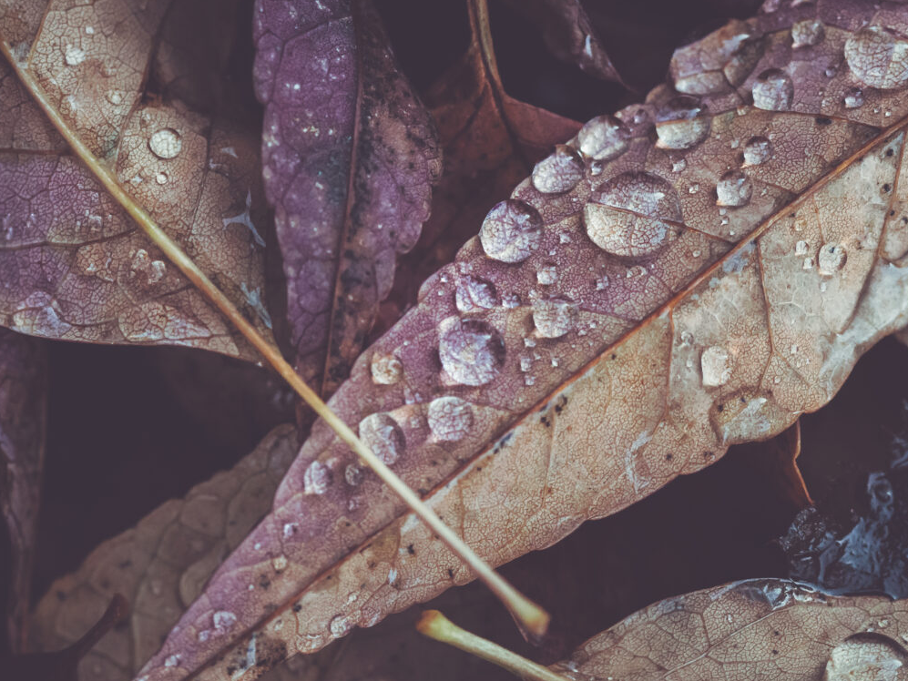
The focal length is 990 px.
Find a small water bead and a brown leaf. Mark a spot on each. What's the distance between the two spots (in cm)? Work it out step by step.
Small water bead: at (632, 215), depth ≈ 5.5 cm
Brown leaf: at (18, 452), depth ≈ 6.5 cm
Gap in the image plane ≈ 4.2 cm
Depth gap = 6.5 - 5.5 = 1.0 cm
Straight-line distance = √(gap in the image plane² + depth gap²) = √(4.2² + 1.0²) = 4.3 cm
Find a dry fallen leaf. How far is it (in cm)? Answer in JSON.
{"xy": [330, 126], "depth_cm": 5.8}
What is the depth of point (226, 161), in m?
0.06
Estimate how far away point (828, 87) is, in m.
0.06
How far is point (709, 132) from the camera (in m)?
0.06
